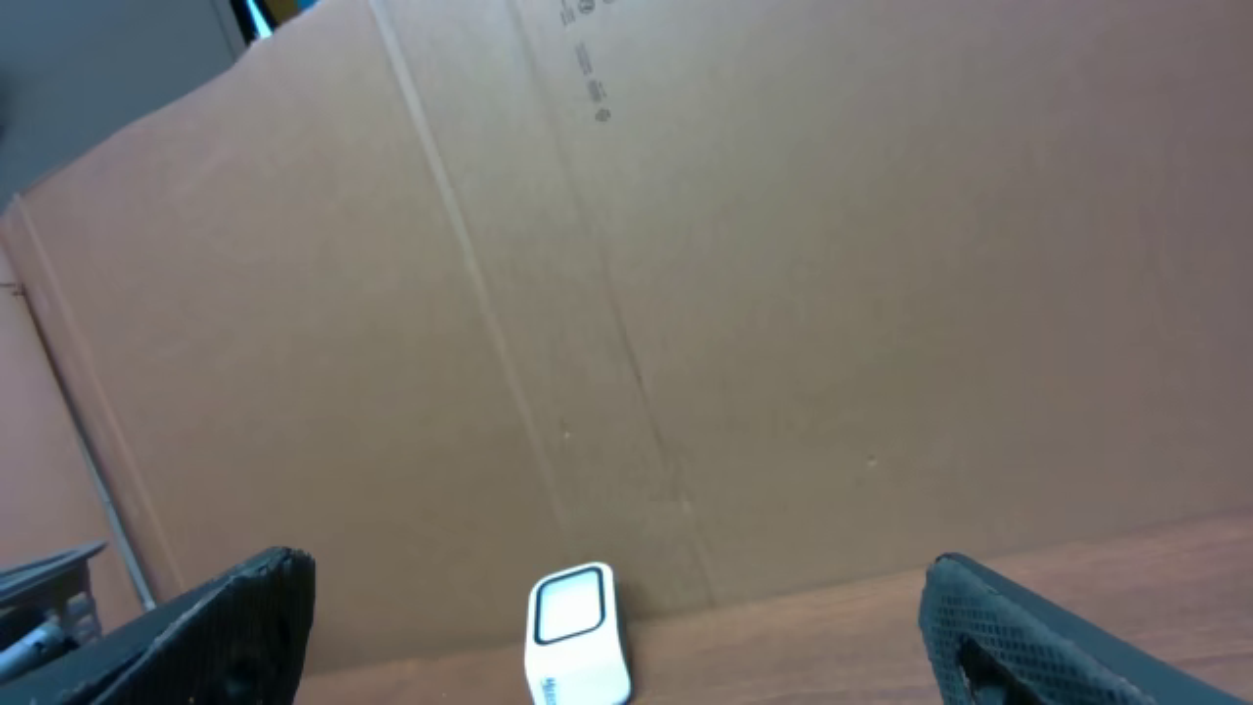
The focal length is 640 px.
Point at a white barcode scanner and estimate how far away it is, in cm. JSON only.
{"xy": [576, 649], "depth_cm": 56.4}
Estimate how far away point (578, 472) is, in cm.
69.2
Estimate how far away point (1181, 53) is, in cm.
48.4
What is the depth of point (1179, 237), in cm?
50.6
